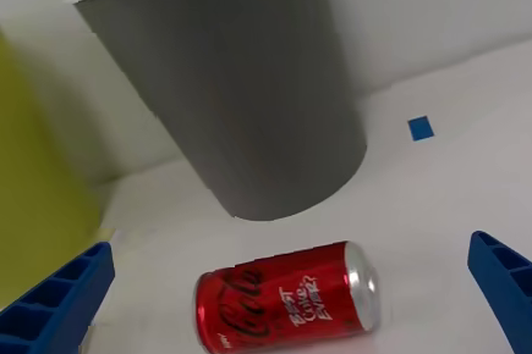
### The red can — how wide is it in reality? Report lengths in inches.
2.1

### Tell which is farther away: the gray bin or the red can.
gray bin

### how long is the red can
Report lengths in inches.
4.6

